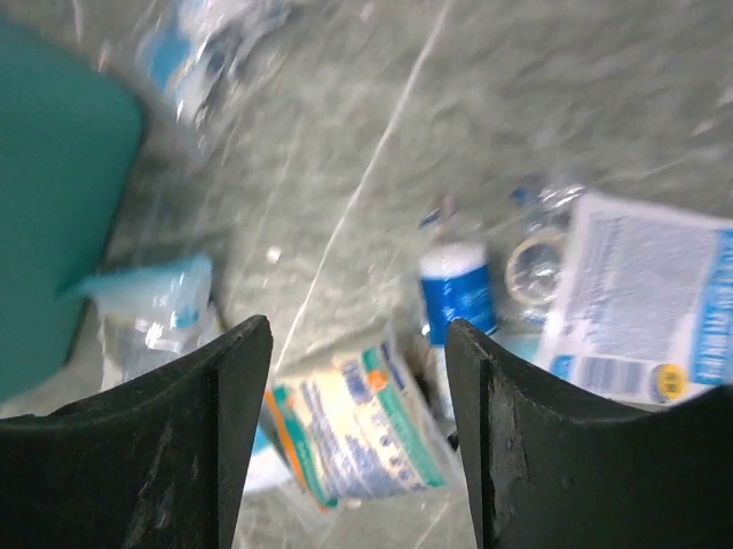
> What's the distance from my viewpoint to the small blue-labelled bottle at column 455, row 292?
Roughly 19.7 centimetres from the viewpoint.
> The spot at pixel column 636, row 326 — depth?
19.4 centimetres.
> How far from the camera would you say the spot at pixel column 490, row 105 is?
Somewhere near 21.1 centimetres.
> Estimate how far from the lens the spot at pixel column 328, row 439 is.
The camera is 23.6 centimetres from the spot at pixel column 328, row 439.
